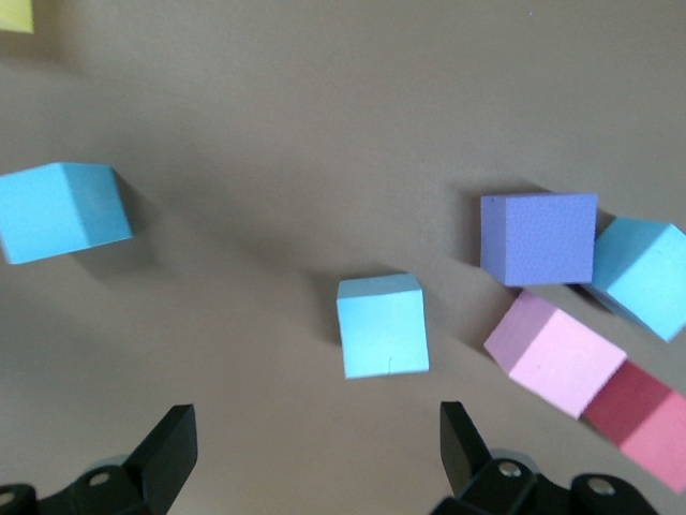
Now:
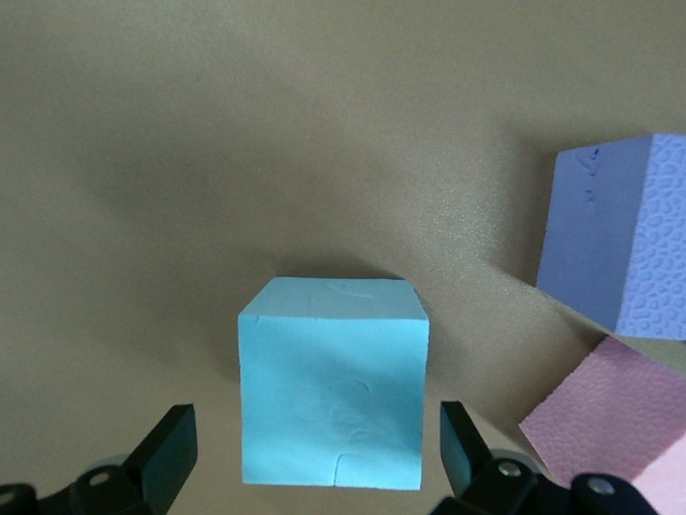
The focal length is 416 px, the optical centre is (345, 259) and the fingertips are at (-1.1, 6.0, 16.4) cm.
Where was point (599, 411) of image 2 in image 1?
[517, 327]
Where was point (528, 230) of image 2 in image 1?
[472, 238]
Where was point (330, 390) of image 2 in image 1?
[381, 328]
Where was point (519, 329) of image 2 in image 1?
[475, 291]
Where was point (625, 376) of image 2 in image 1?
[528, 307]
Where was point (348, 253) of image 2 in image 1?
[379, 263]
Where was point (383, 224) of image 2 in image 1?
[394, 246]
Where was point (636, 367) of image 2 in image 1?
[532, 302]
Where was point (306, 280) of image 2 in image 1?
[358, 280]
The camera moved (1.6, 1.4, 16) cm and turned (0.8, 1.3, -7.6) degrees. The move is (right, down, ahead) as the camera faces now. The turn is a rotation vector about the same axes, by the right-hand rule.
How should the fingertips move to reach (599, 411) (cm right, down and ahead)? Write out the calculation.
In image 1: (517, 327)
Lens distortion: small
Corrected for the turn = (517, 327) rotated by (-0.8, -1.3, 7.6) degrees = (496, 354)
Disparity in x = 496 - 599 = -103 px
Pixels from centre = 496 - 345 = 151 px
Depth = (focal length · move right - pixels from centre · move ahead) / disparity = (416 · 1.6 - 151 · 16) / (-103) = (665.6 - 2416) / (-103) = -1750.4 / (-103) = 17.0 cm
Right of the camera = (x - centre x) · depth / focal length = (599 - 345) · 17.0 / 416 = 10.4 cm
Down from the camera = (y - centre y) · depth / focal length = (411 - 259) · 17.0 / 416 = 6.2 cm
Offset = (right, down, depth) - fingertips = (10.4, 6.2, 17.0) - (-1.1, 6.0, 16.4) = (11.5, 0.2, 0.6) cm
If I closed now, would that point be between the fingertips? no
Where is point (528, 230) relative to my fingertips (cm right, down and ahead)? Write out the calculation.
In image 1: (472, 238)
Lens distortion: small
Corrected for the turn = (472, 238) rotated by (-0.8, -1.3, 7.6) degrees = (463, 260)
Disparity in x = 463 - 528 = -65 px
Pixels from centre = 463 - 345 = 118 px
Depth = (focal length · move right - pixels from centre · move ahead) / disparity = (416 · 1.6 - 118 · 16) / (-65) = (665.6 - 1888) / (-65) = -1222.4 / (-65) = 18.8 cm
Right of the camera = (x - centre x) · depth / focal length = (528 - 345) · 18.8 / 416 = 8.3 cm
Down from the camera = (y - centre y) · depth / focal length = (230 - 259) · 18.8 / 416 = -1.3 cm
Offset = (right, down, depth) - fingertips = (8.3, -1.3, 18.8) - (-1.1, 6.0, 16.4) = (9.4, -7.3, 2.4) cm
If I closed now, would that point be between the fingertips? no
